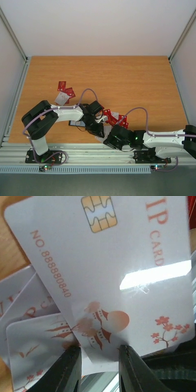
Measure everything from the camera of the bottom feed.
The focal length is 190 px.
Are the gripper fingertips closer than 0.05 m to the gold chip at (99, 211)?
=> nope
